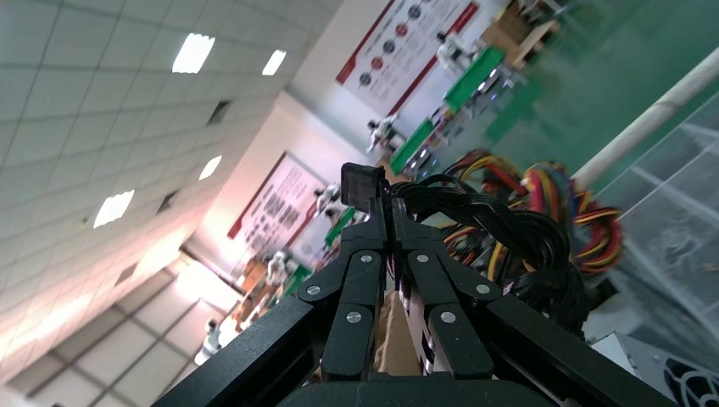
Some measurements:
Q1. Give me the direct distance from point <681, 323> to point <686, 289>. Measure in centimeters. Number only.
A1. 14.4

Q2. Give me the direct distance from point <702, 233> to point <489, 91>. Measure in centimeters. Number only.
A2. 706.1

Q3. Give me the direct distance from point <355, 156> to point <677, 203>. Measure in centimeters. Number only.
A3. 815.9

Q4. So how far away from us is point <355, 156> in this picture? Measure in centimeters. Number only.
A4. 852.7

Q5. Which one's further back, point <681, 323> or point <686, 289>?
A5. point <686, 289>

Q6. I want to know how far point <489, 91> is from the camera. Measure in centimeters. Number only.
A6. 683.9

